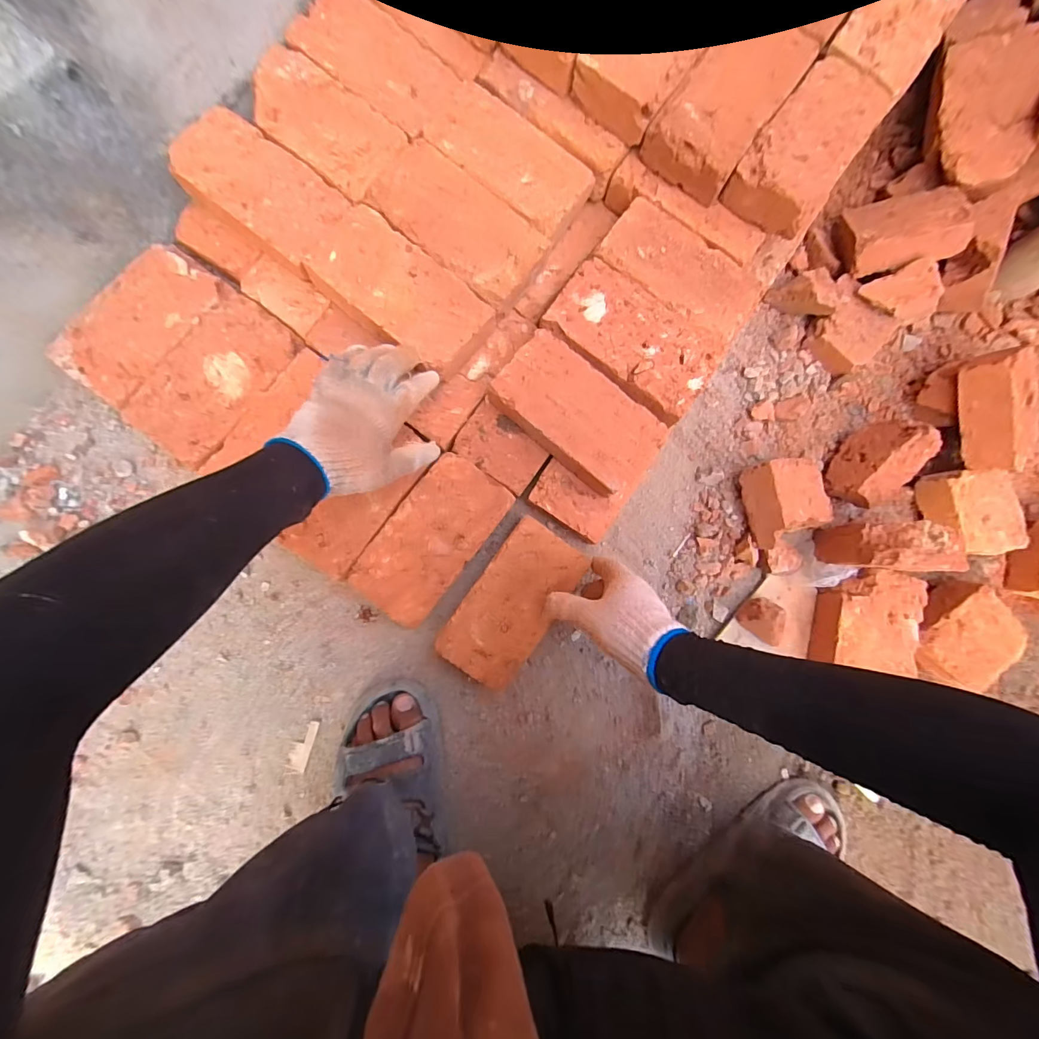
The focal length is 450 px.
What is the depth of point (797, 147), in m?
0.491
